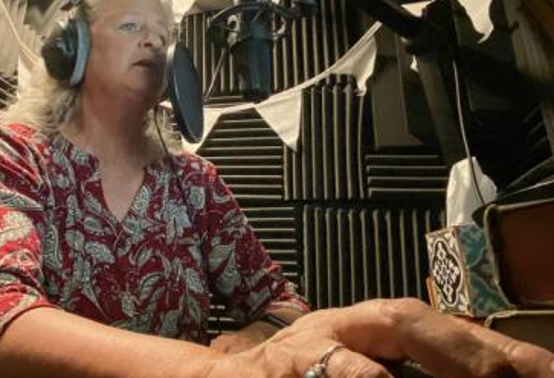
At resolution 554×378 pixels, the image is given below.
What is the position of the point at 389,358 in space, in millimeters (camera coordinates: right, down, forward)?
(107, 166, 467)

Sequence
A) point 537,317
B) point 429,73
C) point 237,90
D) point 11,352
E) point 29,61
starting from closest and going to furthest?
point 11,352, point 537,317, point 429,73, point 29,61, point 237,90

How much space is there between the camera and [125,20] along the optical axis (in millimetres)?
1381

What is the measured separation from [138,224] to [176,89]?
45cm

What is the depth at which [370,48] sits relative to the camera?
2.57m

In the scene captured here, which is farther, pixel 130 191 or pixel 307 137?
pixel 307 137

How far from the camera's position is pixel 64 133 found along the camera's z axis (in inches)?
45.0

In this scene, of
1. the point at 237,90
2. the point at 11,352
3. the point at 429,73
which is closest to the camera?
the point at 11,352

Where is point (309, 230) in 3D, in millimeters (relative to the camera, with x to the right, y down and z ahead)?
(167, 235, 2622)

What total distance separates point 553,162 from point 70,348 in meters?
1.35

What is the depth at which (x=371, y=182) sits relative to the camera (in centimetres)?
259

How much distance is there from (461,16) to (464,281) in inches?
44.3

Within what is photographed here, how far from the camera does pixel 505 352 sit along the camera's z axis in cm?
44

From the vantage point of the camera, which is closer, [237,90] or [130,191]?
[130,191]

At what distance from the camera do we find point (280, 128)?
271 centimetres

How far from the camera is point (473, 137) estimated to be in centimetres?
170

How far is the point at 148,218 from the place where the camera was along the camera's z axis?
1.11m

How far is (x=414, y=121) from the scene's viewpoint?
7.60 feet

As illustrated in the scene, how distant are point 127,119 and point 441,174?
1813 millimetres

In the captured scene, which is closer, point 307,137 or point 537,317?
point 537,317

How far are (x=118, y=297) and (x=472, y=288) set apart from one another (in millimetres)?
912

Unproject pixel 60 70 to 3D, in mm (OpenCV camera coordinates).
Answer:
(-666, -363, 1284)

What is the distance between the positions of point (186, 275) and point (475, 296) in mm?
759
